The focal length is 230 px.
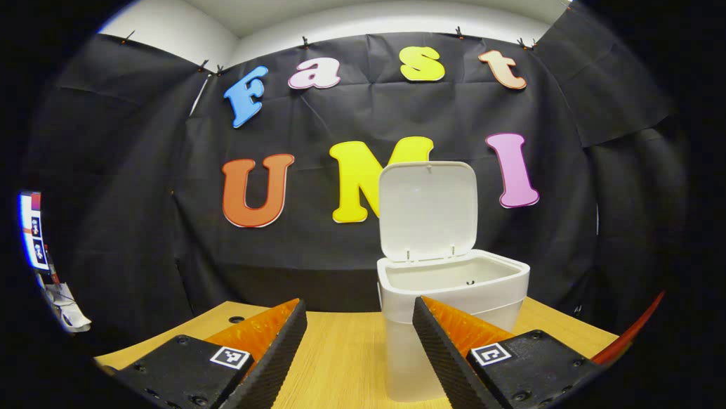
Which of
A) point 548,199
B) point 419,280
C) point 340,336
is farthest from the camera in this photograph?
point 548,199

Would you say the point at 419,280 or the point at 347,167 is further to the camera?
the point at 347,167

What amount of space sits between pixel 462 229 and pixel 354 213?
36.1cm

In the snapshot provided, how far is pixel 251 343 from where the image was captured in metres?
0.08

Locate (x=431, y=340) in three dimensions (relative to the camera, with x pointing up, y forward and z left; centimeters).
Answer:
(-8.7, 10.1, -3.9)

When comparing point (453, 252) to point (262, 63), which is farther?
point (262, 63)

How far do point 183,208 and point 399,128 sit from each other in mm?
862

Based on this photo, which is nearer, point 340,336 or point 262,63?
point 340,336

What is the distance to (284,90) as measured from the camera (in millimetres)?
752

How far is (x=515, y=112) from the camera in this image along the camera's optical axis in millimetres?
657

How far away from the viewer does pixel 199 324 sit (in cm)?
42.3

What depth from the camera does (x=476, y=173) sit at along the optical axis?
66.1cm

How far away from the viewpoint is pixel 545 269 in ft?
1.78

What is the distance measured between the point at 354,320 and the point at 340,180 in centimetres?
48.0

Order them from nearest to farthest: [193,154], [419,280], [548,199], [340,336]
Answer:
[419,280]
[340,336]
[548,199]
[193,154]

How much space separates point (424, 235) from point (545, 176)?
1.946 feet

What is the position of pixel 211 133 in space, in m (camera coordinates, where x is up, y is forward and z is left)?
(0.341, 0.736, 0.628)

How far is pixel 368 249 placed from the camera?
64.9cm

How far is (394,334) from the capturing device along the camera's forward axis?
212mm

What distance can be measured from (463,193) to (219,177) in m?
0.80

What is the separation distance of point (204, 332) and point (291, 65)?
1.15 metres

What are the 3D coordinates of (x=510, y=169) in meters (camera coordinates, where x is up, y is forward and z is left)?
(0.136, 0.631, -0.494)

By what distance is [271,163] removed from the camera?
0.71 metres
